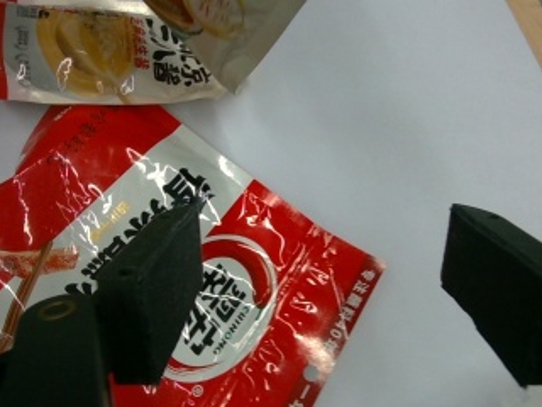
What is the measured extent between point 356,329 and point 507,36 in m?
0.323

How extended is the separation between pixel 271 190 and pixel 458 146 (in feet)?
0.546

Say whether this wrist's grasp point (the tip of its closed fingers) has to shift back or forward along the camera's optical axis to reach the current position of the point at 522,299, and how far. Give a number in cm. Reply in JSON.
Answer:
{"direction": "back", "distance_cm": 4.2}

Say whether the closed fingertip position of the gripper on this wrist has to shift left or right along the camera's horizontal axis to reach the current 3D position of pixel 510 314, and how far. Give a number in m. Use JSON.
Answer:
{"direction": "right", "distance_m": 0.034}

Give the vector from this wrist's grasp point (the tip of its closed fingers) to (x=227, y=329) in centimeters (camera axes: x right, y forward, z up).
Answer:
(-3.9, 9.5, -6.4)

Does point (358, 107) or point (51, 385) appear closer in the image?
point (51, 385)

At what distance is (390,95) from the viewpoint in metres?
0.292

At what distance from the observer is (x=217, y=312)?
209 millimetres

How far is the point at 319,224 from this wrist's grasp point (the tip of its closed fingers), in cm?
13.7

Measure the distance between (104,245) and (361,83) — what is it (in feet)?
0.710

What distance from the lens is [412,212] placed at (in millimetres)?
268

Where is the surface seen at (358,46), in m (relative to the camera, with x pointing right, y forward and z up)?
(0.071, 0.296, 0.128)

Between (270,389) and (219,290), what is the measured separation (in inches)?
2.35

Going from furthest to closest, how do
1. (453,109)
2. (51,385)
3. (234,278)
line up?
(453,109), (234,278), (51,385)

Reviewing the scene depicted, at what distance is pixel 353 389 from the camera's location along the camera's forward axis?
0.225m

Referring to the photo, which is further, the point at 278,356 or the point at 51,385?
the point at 278,356

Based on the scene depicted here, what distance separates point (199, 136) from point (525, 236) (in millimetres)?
200

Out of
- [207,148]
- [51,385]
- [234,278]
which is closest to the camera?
[51,385]

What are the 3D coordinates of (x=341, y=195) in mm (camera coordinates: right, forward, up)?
(50, 258, 5)

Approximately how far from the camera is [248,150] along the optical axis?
0.816 ft

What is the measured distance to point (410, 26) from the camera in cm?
31.7

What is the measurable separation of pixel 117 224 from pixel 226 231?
60mm

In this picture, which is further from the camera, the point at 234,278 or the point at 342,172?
the point at 342,172

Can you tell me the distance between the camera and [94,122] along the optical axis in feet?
0.695

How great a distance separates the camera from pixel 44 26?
20.9 centimetres

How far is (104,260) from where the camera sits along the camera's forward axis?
7.89 inches

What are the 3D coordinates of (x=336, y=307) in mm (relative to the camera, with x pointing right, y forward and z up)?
(39, 219, -62)
